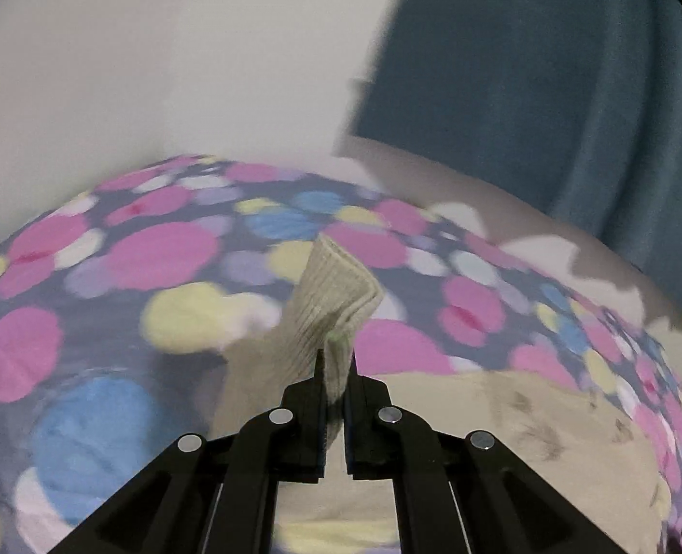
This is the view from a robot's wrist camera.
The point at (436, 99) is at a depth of 47.9 cm.
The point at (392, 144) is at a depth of 56.5 cm.
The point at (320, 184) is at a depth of 64.9 cm.
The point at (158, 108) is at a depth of 62.4 cm.
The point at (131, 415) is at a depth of 18.0 cm.
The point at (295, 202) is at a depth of 56.6 cm.
